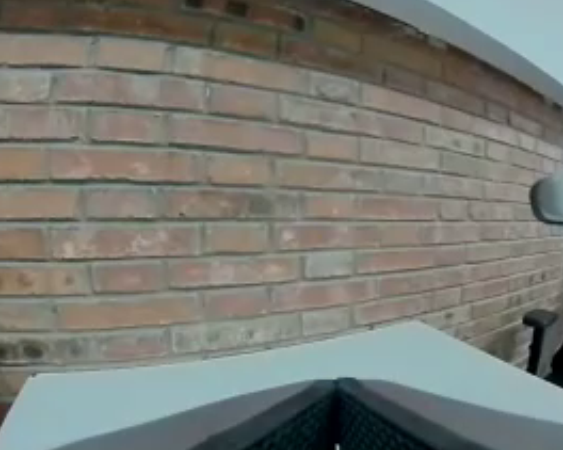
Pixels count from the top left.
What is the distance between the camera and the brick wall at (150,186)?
~0.489 metres
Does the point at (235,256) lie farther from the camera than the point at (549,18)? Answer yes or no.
no
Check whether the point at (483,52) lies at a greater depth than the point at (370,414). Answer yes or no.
yes
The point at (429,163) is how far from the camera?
~0.680 metres
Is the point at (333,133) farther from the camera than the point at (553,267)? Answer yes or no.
no
